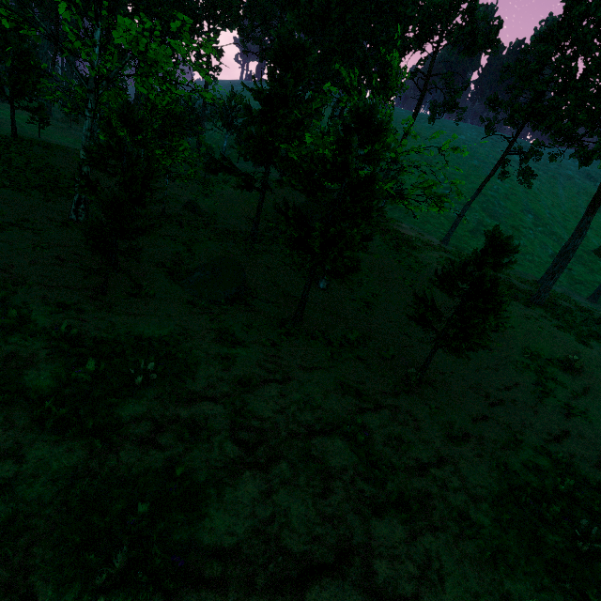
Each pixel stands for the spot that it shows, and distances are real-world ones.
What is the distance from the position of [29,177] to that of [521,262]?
49419 millimetres

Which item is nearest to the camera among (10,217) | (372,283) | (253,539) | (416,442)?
(253,539)

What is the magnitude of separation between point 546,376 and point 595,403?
194 centimetres

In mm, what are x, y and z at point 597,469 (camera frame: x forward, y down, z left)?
(9445, 5298, -9342)

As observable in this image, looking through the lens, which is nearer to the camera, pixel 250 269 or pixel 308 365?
pixel 308 365

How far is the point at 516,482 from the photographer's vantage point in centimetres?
836

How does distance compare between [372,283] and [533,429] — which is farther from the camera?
[372,283]

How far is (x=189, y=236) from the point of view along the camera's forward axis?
19234mm

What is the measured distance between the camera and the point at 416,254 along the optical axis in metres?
23.9

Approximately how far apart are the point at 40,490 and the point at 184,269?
36.1ft

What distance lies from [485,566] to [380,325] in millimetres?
11420

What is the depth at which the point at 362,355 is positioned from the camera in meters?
12.3

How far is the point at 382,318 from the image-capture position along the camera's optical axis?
17.7m

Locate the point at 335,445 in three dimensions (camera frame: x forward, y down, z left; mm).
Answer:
(7457, 3600, -874)

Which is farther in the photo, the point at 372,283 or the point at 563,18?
the point at 563,18

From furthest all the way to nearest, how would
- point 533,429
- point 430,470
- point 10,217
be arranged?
point 10,217, point 533,429, point 430,470

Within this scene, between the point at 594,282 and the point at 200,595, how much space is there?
171 feet

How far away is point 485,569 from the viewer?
5.75 metres

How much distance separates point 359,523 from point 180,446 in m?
3.84

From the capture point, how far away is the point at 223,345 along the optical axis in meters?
9.98

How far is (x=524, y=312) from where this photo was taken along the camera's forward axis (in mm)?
18047

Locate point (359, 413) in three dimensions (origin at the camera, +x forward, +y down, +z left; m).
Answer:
(8.88, 3.34, -1.73)

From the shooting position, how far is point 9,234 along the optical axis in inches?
485
